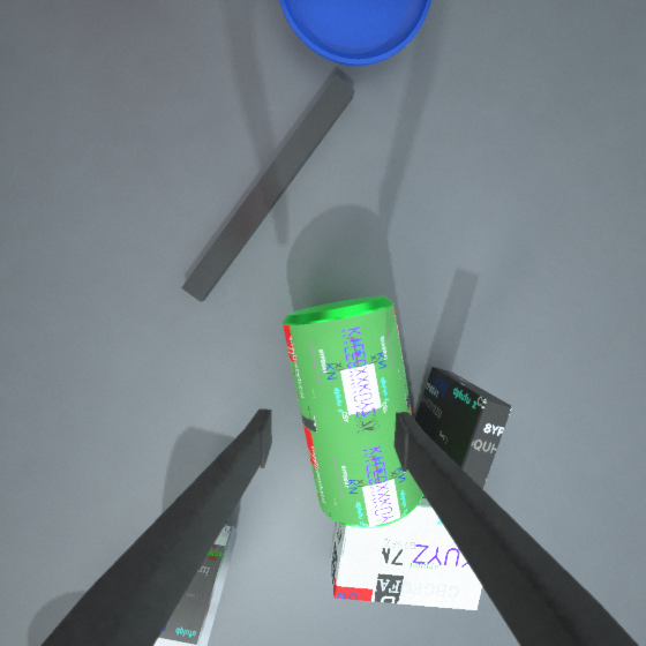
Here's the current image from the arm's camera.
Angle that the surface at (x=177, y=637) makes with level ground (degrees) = 27
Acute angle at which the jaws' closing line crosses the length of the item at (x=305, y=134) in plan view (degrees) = 54
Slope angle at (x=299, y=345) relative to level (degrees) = 50
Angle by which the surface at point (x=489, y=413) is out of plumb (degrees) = 89
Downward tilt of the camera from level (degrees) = 83
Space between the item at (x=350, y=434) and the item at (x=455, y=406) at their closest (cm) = 0.5
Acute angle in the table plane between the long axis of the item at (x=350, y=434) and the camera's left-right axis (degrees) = 79
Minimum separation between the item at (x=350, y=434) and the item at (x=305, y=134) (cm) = 5.3
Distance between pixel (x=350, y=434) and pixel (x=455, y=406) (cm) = 6.7
